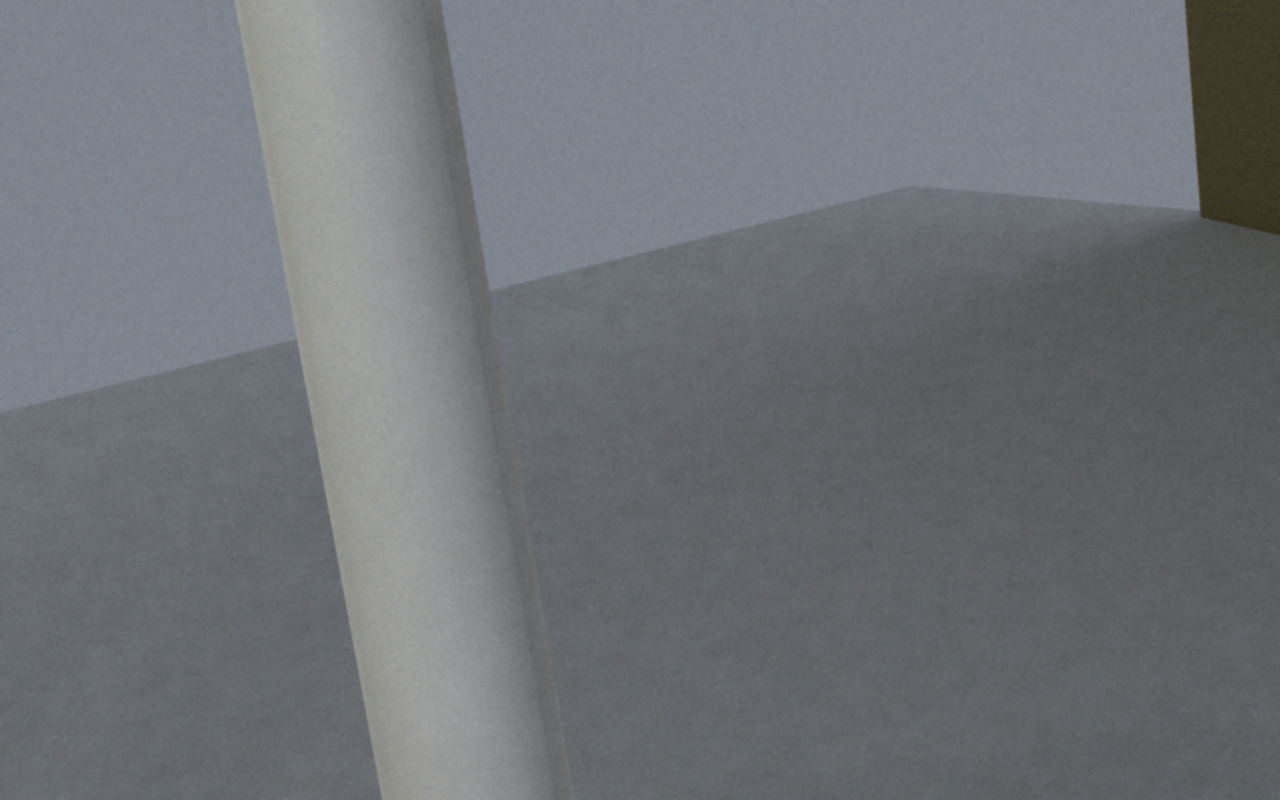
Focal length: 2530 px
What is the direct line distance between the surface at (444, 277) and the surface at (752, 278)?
5.50 m
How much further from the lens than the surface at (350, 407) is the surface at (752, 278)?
5.48 m
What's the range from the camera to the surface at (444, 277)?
0.50 m
